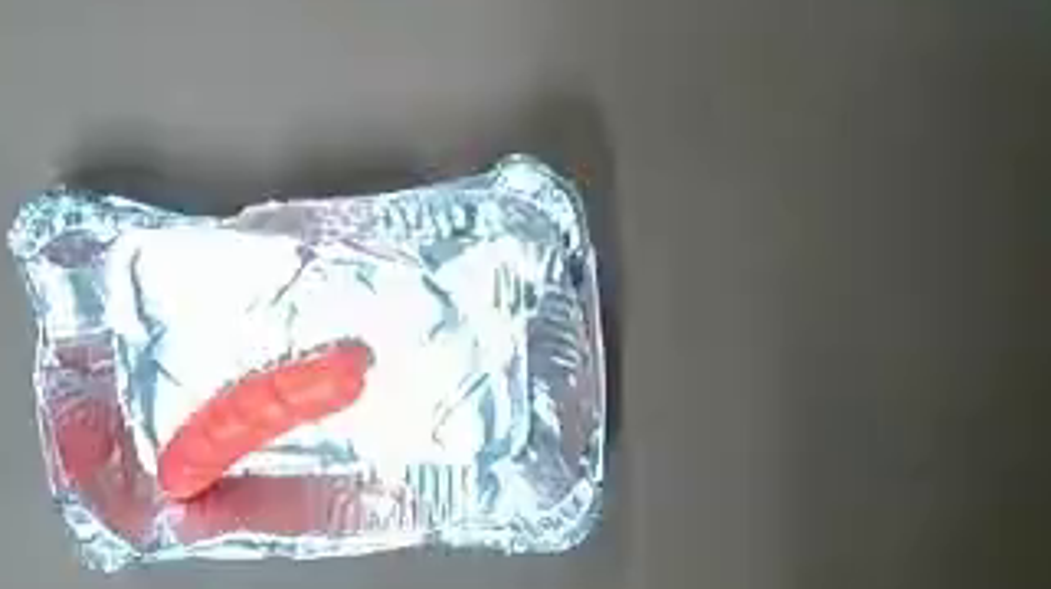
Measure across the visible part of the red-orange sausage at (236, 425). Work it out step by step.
True span ≈ 10.3 cm
Opposite edges: (159, 472), (367, 348)
Apparent span = √((367 − 159)² + (472 − 348)²) = 242 px
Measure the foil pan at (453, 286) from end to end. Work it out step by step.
True span ≈ 22.9 cm
Opposite edges: (36, 387), (602, 350)
Apparent span = √((602 − 36)² + (387 − 350)²) = 567 px
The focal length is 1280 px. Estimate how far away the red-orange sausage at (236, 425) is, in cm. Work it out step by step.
Distance from the camera = focal length × true span ÷ apparent span = 1280 × 10.3 ÷ 242 = 54.5 cm
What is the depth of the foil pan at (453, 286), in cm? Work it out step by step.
Distance from the camera = focal length × true span ÷ apparent span = 1280 × 22.9 ÷ 567 = 51.7 cm
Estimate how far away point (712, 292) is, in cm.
53.2
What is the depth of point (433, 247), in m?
0.513
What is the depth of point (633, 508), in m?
0.552
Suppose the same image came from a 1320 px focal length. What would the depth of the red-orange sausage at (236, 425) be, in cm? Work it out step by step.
Distance from the camera = focal length × true span ÷ apparent span = 1320 × 10.3 ÷ 242 = 56.2 cm
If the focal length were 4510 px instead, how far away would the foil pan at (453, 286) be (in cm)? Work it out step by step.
Distance from the camera = focal length × true span ÷ apparent span = 4510 × 22.9 ÷ 567 = 182.1 cm
